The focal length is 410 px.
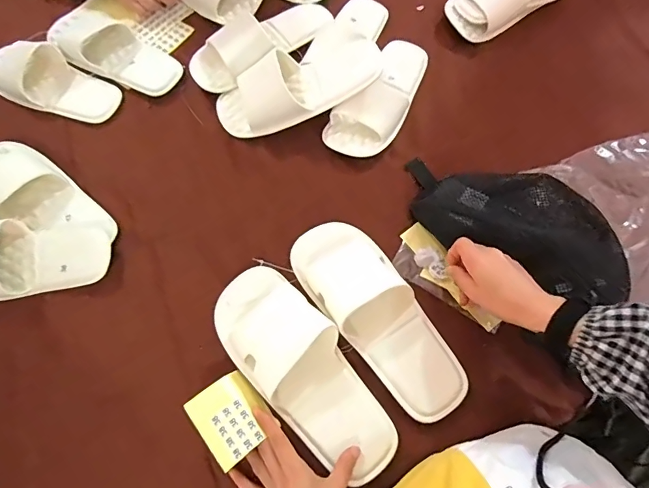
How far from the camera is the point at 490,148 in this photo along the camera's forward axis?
0.67 meters

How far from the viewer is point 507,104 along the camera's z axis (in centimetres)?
68.5

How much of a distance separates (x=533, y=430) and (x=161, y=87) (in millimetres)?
693

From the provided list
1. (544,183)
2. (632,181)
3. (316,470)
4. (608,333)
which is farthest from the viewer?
(632,181)

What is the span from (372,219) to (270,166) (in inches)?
6.68

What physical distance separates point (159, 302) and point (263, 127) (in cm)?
28.9

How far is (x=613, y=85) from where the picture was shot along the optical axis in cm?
69.4

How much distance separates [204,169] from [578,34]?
661 mm

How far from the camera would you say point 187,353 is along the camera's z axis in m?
0.50

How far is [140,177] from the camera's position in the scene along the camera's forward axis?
0.61 m

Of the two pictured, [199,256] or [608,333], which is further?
[199,256]

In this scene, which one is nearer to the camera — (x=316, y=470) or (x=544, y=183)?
(x=316, y=470)

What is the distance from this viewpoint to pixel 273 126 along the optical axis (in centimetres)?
61.3

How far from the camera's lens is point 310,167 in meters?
0.61

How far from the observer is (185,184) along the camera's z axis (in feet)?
1.99

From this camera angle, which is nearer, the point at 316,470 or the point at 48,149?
the point at 316,470

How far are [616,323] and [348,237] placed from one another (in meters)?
0.31

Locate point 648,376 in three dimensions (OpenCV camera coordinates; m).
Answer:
(0.272, 0.111, 0.348)

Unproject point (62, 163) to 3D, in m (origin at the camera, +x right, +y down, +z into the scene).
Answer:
(-0.382, -0.117, 0.602)

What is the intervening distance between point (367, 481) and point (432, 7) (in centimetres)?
73.7

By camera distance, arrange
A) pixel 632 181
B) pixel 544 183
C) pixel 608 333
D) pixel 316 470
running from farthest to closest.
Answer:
pixel 632 181 > pixel 544 183 > pixel 316 470 > pixel 608 333

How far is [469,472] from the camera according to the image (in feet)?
1.25

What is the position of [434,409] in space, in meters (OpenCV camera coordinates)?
(0.129, 0.194, 0.484)
